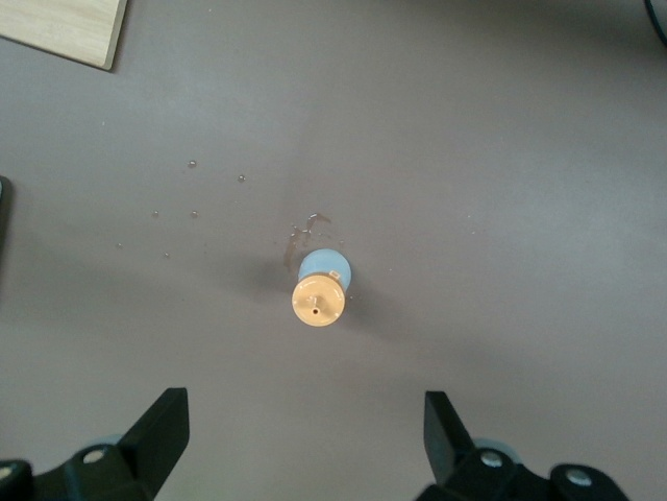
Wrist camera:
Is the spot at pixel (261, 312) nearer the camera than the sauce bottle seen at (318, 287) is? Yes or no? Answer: no
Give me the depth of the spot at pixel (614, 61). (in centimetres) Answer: 52.3 cm
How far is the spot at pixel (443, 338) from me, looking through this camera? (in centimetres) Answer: 57.3 cm
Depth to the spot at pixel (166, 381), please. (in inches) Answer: 23.1 in
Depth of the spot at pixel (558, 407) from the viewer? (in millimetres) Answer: 583 mm
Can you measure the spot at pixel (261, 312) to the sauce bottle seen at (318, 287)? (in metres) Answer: 0.197 m
